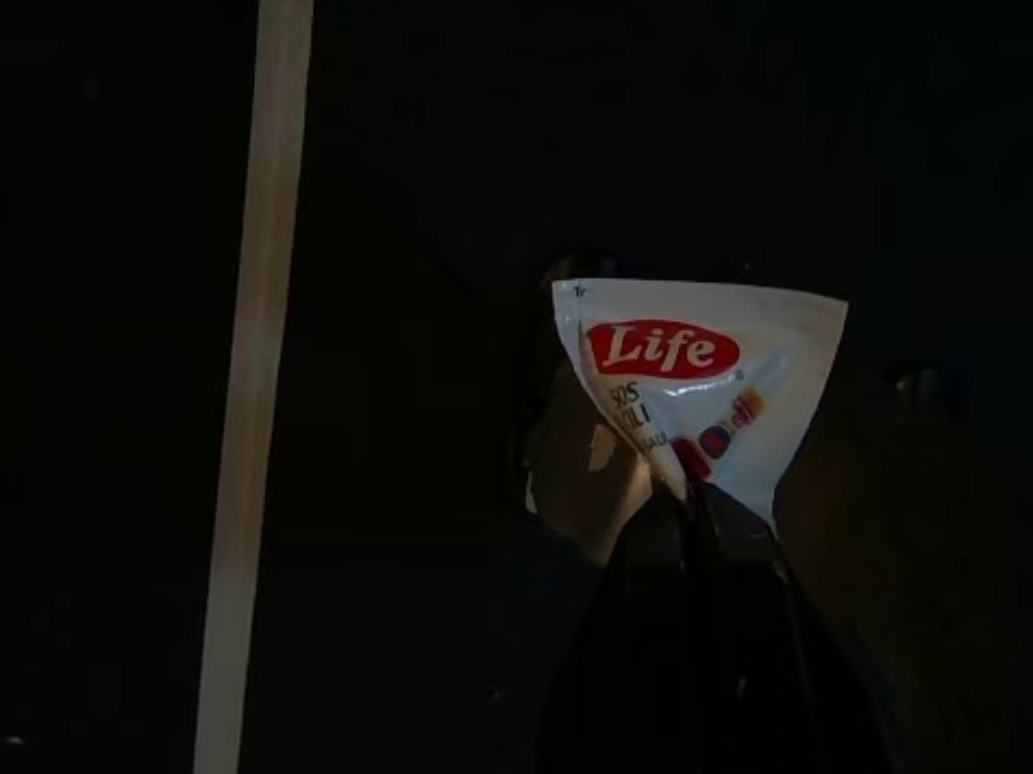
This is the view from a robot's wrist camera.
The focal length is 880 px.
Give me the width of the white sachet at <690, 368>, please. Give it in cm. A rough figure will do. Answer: around 4cm
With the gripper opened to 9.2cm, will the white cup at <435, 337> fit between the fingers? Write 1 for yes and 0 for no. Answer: I can't see the white cup here.
